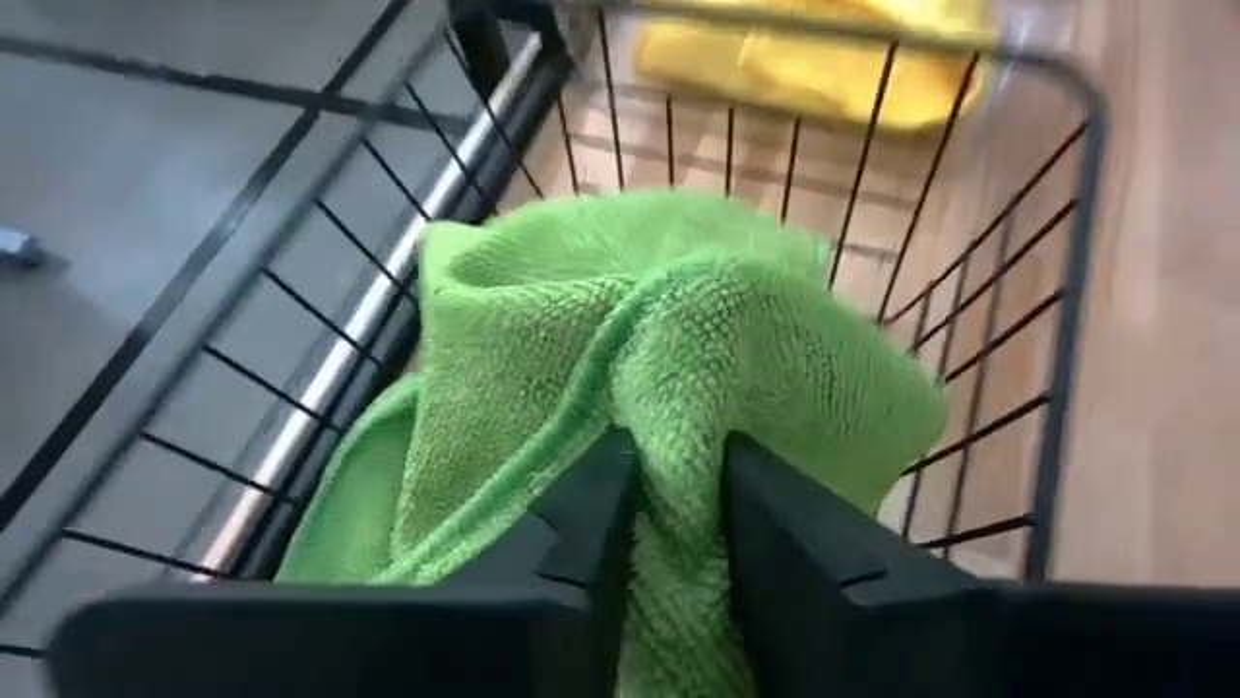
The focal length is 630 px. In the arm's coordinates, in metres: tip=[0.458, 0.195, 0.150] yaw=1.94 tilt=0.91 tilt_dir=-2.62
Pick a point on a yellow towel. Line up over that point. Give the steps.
Yellow towel: pixel (803, 74)
Spot straight below the gripper: (682, 463)
Gap right in the image ≈ 0.060 m
Gap up in the image ≈ 0.237 m
Image right, in the arm's axes = (cos(yaw), sin(yaw)) = (cos(1.94), sin(1.94)) = (-0.361, 0.933)
Image up, in the arm's axes = (-sin(yaw), cos(yaw)) = (-0.933, -0.361)
Move = gap right × image right + gap up × image up = 0.060 × (-0.361, 0.933) + 0.237 × (-0.933, -0.361) = (-0.243, -0.030) m
Target = tip + move = (0.458, 0.195) + (-0.243, -0.030) = (0.215, 0.165) m
Length of the move = √((-0.243)² + (-0.030)²) = 0.245 m
Lined up already (within 0.02 m)? 0.245 ≥ 0.02, so no
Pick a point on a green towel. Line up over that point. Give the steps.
Green towel: pixel (630, 311)
Spot straight below the gripper: (682, 463)
Gap right in the image ≈ -0.005 m
Gap up in the image ≈ 0.018 m
Image right, in the arm's axes = (cos(yaw), sin(yaw)) = (cos(1.94), sin(1.94)) = (-0.361, 0.933)
Image up, in the arm's axes = (-sin(yaw), cos(yaw)) = (-0.933, -0.361)
Move = gap right × image right + gap up × image up = -0.005 × (-0.361, 0.933) + 0.018 × (-0.933, -0.361) = (-0.015, -0.011) m
Target = tip + move = (0.458, 0.195) + (-0.015, -0.011) = (0.443, 0.184) m
Length of the move = √((-0.015)² + (-0.011)²) = 0.019 m
Lined up already (within 0.02 m)? 0.019 < 0.02, so yes
